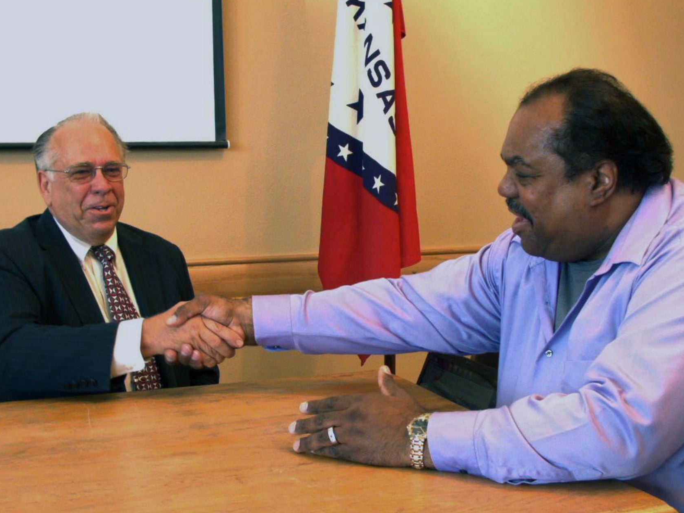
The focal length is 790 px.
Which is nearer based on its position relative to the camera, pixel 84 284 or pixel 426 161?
pixel 84 284

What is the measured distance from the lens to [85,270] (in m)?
2.19

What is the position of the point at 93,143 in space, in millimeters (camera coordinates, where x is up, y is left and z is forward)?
(321, 702, 2243)

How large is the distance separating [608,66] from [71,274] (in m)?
2.92

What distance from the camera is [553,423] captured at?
1297mm

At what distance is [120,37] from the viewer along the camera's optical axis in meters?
3.04

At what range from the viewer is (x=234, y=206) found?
3304mm

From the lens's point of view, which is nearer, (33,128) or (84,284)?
(84,284)

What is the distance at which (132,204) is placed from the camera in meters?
3.13

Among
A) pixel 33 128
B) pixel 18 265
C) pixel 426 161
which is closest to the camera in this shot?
pixel 18 265

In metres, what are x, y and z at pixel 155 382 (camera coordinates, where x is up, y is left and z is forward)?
(-0.34, 0.51, 2.14)

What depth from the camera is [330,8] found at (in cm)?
338

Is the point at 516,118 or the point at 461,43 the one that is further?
the point at 461,43

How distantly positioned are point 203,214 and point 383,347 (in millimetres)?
1509

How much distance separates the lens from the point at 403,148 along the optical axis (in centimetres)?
314

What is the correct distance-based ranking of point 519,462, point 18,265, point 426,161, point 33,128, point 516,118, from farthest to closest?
point 426,161, point 33,128, point 18,265, point 516,118, point 519,462

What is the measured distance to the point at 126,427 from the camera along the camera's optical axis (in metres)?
1.56

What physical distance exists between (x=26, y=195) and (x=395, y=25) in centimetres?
154

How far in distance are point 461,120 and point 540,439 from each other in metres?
2.60

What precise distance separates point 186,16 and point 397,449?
7.49 feet

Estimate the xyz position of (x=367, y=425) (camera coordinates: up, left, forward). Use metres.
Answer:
(-0.30, -0.04, 1.39)

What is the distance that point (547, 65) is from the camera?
3835mm

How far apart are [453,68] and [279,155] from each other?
37.2 inches
